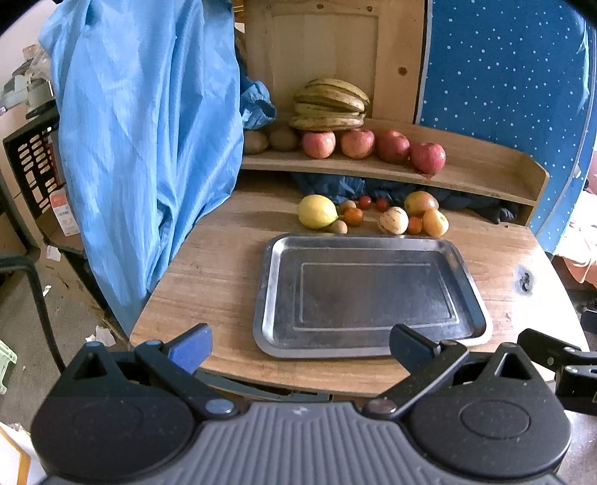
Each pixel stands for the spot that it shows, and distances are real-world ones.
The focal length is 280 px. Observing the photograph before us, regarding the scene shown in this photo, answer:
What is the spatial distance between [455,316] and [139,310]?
453 mm

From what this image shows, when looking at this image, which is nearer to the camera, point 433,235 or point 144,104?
point 144,104

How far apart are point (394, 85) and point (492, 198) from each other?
30.0 centimetres

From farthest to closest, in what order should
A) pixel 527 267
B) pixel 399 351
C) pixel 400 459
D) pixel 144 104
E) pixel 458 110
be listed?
pixel 458 110
pixel 527 267
pixel 144 104
pixel 399 351
pixel 400 459

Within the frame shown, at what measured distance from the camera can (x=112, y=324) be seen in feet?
2.77

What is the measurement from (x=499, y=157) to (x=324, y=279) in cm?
49.8

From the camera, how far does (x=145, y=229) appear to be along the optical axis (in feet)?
1.07

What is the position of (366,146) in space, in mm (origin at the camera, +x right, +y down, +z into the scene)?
(121, -206, 472)

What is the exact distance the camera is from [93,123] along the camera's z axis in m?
0.24

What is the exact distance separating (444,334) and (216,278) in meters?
0.32

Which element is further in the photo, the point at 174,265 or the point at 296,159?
the point at 296,159

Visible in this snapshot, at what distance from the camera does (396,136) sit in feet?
1.53

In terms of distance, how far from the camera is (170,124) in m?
0.33

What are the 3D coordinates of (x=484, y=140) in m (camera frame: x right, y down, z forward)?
(0.403, -0.258, 0.468)

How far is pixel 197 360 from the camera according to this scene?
0.375 ft

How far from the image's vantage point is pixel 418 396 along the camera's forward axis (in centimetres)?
6.3

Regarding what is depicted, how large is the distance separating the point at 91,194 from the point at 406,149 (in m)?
0.52

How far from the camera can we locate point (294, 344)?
0.999ft

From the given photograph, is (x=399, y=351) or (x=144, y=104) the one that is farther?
(x=144, y=104)

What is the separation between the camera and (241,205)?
0.51 metres

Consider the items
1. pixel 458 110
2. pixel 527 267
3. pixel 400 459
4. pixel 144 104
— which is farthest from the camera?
pixel 458 110

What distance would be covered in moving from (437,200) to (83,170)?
59.2cm

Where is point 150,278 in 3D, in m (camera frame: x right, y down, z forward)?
(-0.222, 0.029, 0.366)
